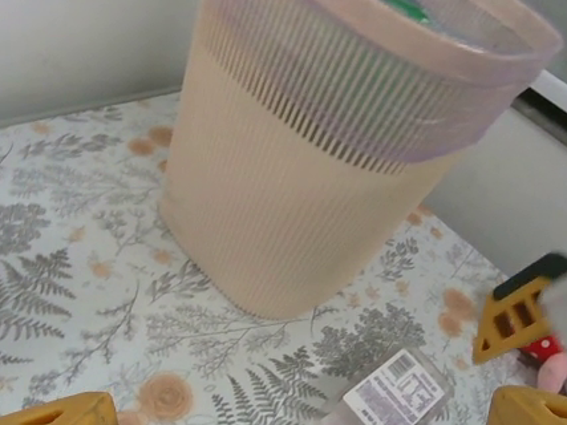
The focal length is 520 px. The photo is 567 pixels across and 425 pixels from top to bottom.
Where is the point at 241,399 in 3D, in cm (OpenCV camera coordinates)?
(-3.4, 15.2, 42.2)

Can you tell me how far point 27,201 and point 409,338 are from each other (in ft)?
1.306

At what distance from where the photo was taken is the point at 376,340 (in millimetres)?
521

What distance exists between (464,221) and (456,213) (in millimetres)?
18

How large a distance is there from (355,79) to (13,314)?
309 mm

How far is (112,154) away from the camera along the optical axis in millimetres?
571

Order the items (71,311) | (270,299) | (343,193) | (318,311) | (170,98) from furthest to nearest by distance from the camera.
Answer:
(170,98) → (318,311) → (270,299) → (71,311) → (343,193)

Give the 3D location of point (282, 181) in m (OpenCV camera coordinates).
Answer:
(-0.001, -0.022, 0.370)

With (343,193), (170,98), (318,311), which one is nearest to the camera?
(343,193)

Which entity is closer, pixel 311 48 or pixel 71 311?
pixel 311 48

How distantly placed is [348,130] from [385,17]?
75mm

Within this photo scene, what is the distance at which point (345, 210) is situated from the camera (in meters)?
0.388

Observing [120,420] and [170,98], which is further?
[170,98]

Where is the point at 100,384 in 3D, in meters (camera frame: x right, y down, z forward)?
(-0.137, 0.128, 0.389)

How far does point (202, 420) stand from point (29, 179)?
0.283 metres

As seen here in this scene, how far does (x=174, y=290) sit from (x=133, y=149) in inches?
7.68

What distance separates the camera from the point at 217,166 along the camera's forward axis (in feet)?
1.354

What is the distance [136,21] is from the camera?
0.652 meters

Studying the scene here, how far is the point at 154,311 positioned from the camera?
1.478ft

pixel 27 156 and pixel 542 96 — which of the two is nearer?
pixel 27 156

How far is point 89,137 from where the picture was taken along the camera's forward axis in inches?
22.69

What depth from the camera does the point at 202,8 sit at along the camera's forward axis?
0.379 m

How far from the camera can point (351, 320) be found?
528 mm
